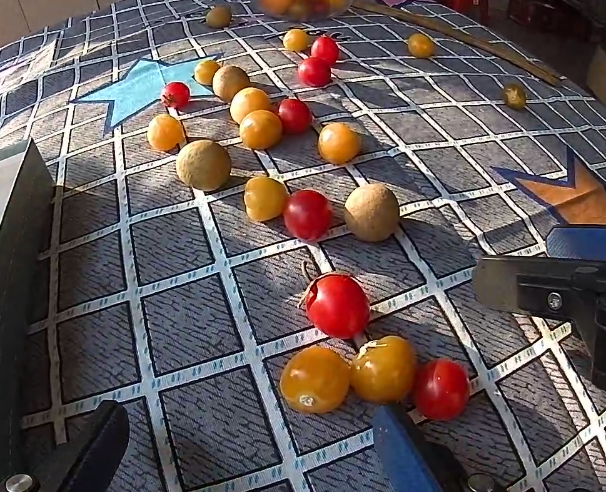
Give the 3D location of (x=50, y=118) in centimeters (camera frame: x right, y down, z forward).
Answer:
(-19.8, -11.2, 25.4)

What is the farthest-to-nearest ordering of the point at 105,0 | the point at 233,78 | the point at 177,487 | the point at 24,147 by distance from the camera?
the point at 105,0 → the point at 233,78 → the point at 24,147 → the point at 177,487

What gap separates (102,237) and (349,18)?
0.37 metres

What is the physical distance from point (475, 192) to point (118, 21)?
0.50 metres

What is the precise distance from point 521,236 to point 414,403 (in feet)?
0.37

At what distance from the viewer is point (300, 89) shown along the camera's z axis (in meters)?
0.26

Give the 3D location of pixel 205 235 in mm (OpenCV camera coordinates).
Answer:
(-43, -5, 170)

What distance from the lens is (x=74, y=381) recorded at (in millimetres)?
121

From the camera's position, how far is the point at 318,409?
0.368 ft

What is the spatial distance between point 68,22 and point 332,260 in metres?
0.59

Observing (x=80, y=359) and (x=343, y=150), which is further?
(x=343, y=150)

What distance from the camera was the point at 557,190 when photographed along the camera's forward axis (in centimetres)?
20.4

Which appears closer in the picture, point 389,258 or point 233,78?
point 389,258

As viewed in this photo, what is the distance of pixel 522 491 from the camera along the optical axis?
9.9 cm

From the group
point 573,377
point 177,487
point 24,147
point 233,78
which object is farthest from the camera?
point 233,78

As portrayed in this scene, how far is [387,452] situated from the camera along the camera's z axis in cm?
9.6

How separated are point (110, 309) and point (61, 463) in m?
0.09

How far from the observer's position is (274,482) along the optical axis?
0.10 m

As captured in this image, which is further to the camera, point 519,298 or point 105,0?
point 105,0

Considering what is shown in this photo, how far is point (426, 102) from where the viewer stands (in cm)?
25.6

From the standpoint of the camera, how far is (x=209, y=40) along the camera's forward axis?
33.6 centimetres

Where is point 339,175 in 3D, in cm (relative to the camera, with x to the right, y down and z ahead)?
(1.9, -3.6, 19.7)

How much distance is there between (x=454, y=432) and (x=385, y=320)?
0.05 m
